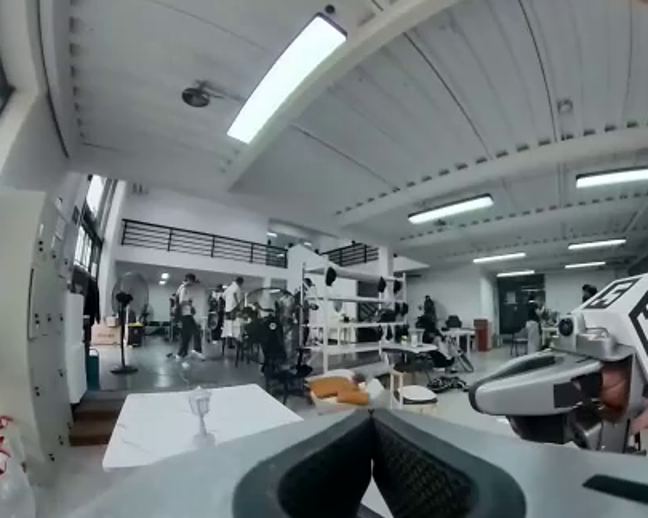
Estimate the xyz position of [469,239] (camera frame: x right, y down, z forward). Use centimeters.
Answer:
(291.7, -48.0, 437.9)

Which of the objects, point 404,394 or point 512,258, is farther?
point 512,258

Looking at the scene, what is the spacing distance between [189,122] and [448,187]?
9.546 ft

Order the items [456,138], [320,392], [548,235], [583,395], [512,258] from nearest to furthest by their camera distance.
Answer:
[583,395]
[456,138]
[320,392]
[548,235]
[512,258]

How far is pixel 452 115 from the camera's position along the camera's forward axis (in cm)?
185.7

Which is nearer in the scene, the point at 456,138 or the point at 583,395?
the point at 583,395

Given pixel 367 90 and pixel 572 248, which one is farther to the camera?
pixel 572 248

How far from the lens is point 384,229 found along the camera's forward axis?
4.576 meters

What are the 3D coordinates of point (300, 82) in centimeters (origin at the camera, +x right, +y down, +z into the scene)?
(-17.9, -110.0, 138.4)

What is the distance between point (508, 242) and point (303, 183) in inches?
173.02

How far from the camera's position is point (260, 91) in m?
1.459

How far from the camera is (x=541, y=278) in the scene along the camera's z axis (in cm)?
424.2

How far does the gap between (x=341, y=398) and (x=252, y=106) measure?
106.85 inches

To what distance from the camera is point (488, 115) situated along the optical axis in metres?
1.736

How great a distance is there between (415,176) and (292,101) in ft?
6.051

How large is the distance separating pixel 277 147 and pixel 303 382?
9.283 feet

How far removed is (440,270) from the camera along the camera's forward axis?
17.029ft

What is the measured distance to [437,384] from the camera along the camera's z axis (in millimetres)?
3082

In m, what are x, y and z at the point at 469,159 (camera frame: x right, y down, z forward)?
(1.595, -1.195, 2.387)

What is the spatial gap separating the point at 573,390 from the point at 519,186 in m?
3.700

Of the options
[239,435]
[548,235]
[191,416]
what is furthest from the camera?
[548,235]

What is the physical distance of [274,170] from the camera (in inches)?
116.51

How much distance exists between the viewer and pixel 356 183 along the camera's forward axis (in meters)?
3.189
